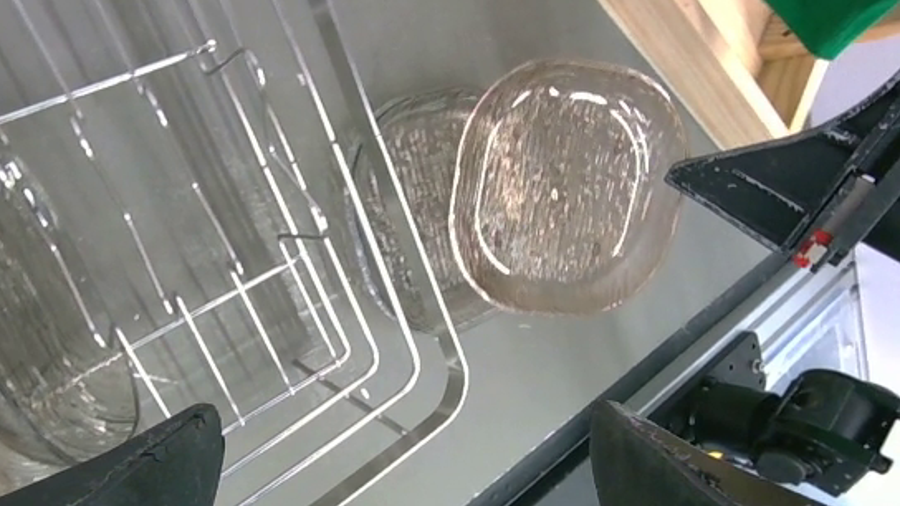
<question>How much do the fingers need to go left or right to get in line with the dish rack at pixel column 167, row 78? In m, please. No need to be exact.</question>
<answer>Left 0.12 meters.</answer>
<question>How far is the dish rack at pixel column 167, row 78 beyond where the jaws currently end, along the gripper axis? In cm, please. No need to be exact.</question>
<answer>Approx. 22 centimeters.</answer>
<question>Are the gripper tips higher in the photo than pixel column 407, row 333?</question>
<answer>No.</answer>
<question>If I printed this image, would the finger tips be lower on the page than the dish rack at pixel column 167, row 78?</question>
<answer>Yes.</answer>
